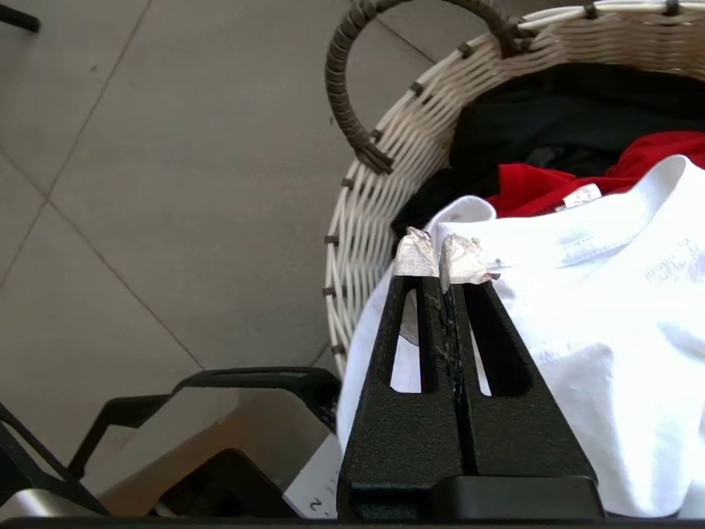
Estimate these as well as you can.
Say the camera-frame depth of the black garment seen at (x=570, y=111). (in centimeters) It's roughly 30.2 centimeters from the lens.
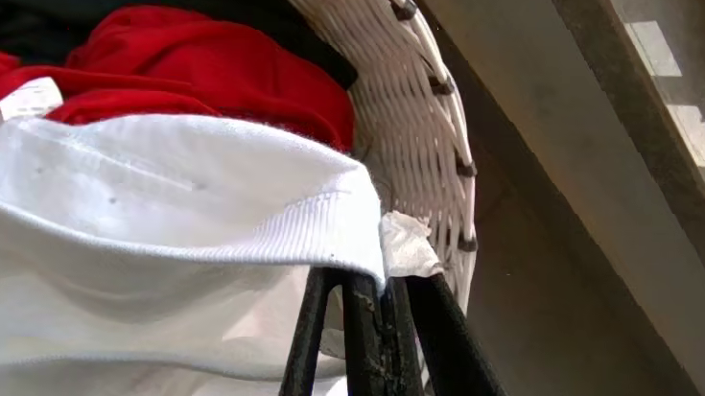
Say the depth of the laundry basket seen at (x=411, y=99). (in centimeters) It's roughly 31.3 centimeters from the lens.
